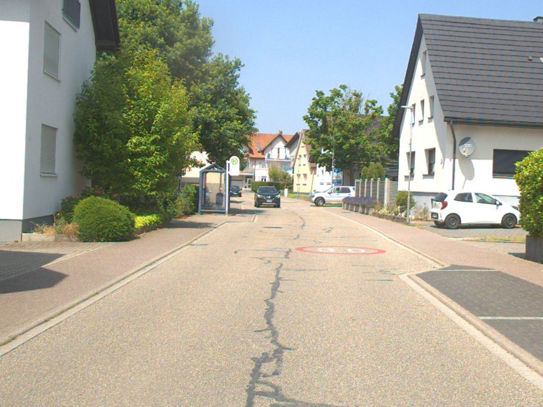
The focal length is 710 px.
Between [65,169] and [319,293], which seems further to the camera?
[65,169]

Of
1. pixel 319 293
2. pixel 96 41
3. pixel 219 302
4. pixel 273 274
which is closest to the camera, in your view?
pixel 219 302

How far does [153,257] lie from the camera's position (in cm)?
1557

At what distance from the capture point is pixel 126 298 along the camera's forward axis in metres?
10.2

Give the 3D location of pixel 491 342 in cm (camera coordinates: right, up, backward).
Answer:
(232, -140, -738)

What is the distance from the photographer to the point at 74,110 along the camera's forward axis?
2391 centimetres

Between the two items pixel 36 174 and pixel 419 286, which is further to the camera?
pixel 36 174

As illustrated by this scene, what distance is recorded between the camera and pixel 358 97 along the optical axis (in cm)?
6745

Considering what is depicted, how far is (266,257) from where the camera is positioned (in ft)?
52.5

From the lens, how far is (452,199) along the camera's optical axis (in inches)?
1104

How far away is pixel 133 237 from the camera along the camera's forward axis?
2005cm

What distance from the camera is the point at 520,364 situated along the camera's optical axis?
21.0 ft

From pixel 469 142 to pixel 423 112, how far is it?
5223 mm

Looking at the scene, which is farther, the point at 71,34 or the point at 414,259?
the point at 71,34

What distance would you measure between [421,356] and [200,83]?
3271 cm

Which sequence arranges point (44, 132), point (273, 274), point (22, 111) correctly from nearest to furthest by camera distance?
point (273, 274)
point (22, 111)
point (44, 132)

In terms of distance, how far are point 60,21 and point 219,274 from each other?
11944 millimetres

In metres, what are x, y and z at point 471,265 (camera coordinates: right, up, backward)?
(4.18, -1.24, -14.61)

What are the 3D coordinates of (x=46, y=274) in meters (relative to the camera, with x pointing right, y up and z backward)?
(-3.68, -1.11, -11.99)

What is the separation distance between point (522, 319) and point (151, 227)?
648 inches

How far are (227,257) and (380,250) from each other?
4.67 metres

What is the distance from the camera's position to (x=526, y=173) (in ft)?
52.8

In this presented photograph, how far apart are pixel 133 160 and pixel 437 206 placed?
1237 cm
